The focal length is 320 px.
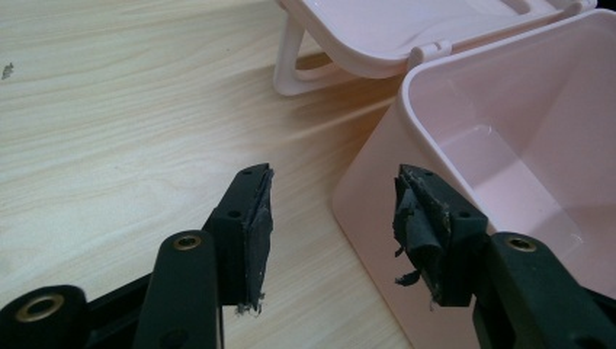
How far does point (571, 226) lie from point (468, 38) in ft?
0.740

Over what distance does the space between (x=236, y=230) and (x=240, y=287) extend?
0.048ft

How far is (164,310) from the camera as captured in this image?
0.053m

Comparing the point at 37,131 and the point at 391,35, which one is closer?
the point at 391,35

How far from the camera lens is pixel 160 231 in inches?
8.18

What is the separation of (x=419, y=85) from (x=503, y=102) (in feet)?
0.583

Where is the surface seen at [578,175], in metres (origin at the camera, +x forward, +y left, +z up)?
(0.271, -0.235, -0.001)

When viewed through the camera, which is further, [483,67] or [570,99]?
[570,99]

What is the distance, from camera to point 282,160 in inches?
9.92

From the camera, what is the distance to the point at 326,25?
15.5 centimetres

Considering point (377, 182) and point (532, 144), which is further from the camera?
point (532, 144)

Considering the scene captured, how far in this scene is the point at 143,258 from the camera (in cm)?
19.9

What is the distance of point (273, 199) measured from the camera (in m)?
0.236

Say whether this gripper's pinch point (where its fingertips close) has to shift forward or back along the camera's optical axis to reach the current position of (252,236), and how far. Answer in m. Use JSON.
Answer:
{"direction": "back", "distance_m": 0.037}

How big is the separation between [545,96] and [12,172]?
406mm

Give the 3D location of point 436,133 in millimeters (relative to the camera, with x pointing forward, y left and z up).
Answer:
(285, -117, 38)

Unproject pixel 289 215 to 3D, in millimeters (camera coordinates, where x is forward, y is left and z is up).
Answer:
(233, 13, -30)

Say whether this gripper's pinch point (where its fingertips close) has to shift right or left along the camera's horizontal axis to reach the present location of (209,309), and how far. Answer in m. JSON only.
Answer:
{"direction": "left", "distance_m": 0.026}

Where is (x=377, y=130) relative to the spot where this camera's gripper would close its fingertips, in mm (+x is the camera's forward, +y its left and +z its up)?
(53, -27, 31)

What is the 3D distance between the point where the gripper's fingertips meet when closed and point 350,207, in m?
0.099

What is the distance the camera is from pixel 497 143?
31.2 centimetres

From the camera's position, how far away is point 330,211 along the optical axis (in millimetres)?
242

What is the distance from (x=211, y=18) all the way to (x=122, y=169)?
0.174m

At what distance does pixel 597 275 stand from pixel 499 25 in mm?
234

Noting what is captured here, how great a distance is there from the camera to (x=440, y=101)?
0.673 ft

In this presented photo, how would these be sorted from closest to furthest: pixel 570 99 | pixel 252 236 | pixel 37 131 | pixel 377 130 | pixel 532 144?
pixel 252 236, pixel 377 130, pixel 37 131, pixel 570 99, pixel 532 144

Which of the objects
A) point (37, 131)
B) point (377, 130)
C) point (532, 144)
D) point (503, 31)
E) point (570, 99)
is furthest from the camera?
point (532, 144)
